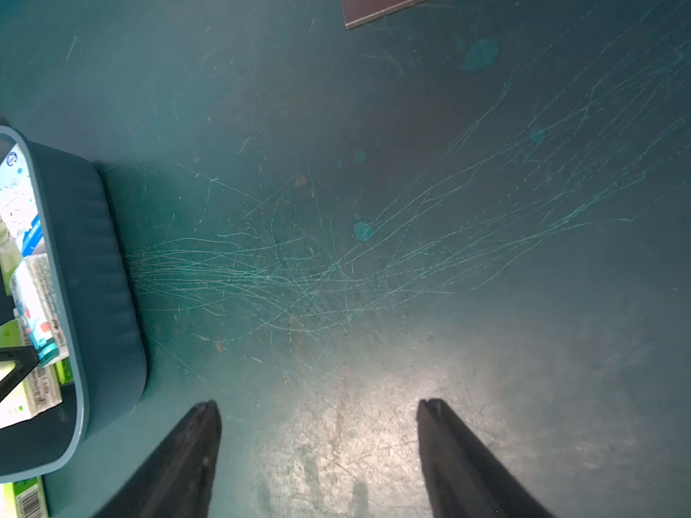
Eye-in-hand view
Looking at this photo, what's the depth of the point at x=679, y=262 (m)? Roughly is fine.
0.18
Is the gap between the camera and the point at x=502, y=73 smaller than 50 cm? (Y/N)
Y
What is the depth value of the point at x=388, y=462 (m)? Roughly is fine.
0.22
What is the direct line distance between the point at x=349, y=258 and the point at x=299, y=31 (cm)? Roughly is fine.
15
